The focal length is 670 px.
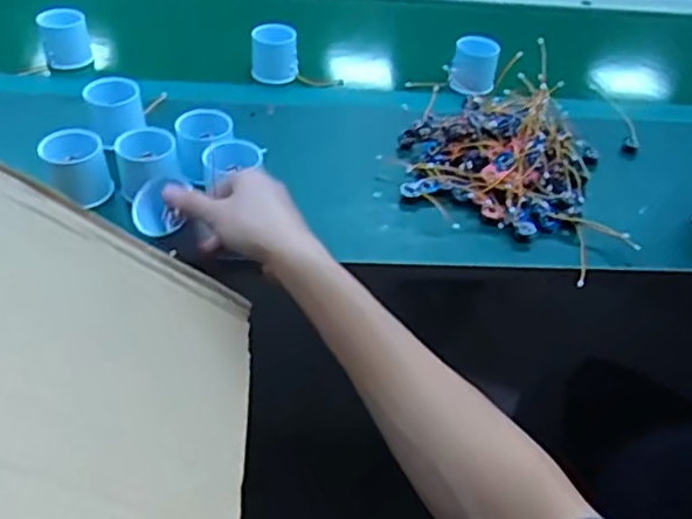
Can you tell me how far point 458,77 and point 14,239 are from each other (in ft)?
1.793

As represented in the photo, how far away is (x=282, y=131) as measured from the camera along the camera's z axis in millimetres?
716

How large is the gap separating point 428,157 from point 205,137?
0.709ft

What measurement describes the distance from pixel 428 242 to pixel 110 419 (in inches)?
13.96

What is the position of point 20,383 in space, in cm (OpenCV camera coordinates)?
(-15.6, 6.0, 32.5)

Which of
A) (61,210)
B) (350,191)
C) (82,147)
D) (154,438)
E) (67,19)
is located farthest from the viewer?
(67,19)

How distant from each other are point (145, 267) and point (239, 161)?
0.665 ft

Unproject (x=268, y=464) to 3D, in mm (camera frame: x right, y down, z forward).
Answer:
(-126, 333, 1095)

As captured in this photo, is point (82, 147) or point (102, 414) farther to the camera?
point (82, 147)

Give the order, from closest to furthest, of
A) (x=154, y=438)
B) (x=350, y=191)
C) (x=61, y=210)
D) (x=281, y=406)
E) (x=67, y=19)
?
1. (x=154, y=438)
2. (x=61, y=210)
3. (x=350, y=191)
4. (x=67, y=19)
5. (x=281, y=406)

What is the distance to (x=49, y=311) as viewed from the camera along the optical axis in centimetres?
36.8

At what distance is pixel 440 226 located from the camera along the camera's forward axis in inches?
24.76

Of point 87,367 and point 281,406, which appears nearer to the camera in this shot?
point 87,367

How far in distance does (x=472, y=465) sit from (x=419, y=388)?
0.057 m

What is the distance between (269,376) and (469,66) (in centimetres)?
59.2

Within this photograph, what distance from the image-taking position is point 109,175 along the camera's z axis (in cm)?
61.1

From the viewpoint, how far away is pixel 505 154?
0.644 meters

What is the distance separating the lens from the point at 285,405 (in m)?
1.088

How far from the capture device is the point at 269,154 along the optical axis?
712 mm

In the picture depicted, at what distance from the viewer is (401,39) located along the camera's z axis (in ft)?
5.185

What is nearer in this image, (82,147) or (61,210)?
(61,210)

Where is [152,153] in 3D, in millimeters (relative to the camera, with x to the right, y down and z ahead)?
(-173, -94, 603)

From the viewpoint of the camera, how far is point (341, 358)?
0.439m
